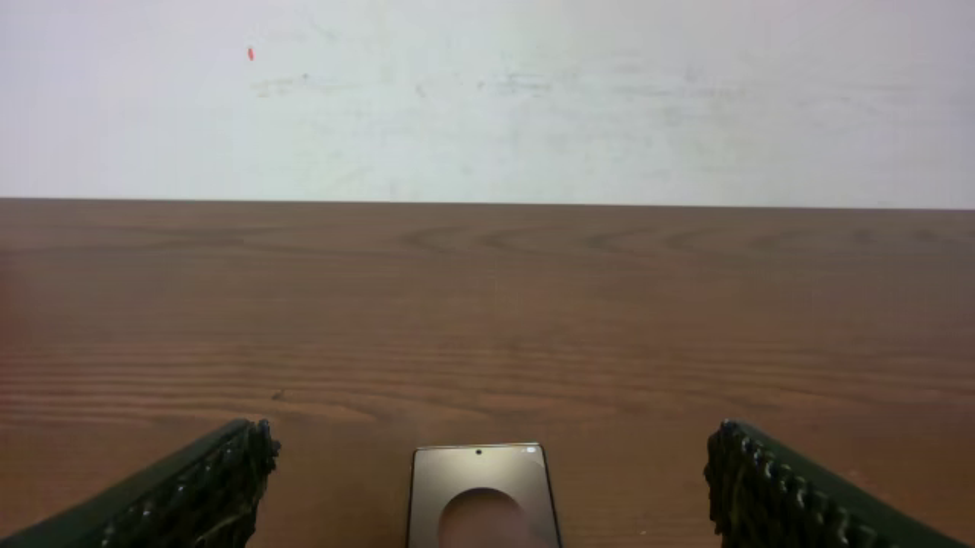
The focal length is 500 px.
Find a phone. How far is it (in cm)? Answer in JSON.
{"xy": [482, 507], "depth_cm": 26.2}
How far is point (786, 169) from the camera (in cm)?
63.6
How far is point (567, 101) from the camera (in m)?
0.565
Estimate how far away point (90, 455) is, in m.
0.278
